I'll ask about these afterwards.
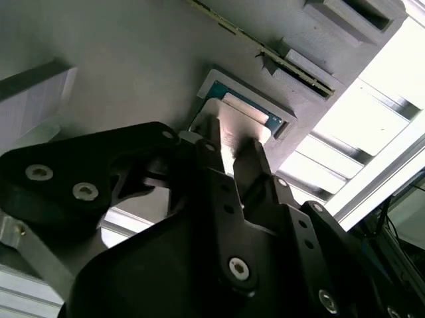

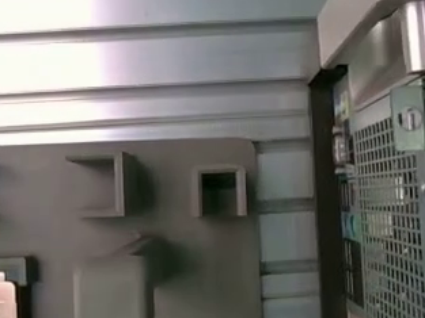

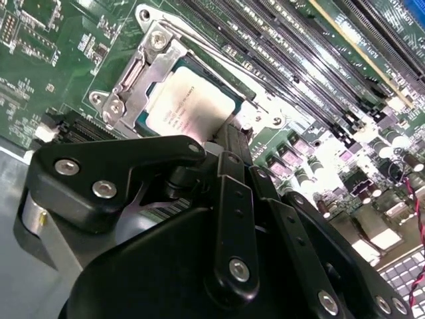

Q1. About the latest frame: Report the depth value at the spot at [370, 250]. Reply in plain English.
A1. About 18 cm from the camera.

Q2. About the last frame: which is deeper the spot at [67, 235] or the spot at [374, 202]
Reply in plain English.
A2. It's the spot at [374, 202].

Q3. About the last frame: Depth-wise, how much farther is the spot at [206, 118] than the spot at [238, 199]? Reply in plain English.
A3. It's 6 cm farther away.

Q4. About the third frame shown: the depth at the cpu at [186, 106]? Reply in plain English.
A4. Roughly 15 cm.

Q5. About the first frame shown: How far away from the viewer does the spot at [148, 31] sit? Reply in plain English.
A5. I'd estimate 14 cm.

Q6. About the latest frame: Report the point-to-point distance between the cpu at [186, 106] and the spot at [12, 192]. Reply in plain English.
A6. 12 cm

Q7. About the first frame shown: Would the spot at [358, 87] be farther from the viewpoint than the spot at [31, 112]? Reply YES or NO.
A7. YES

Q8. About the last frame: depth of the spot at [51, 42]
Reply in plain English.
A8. It's about 14 cm away.

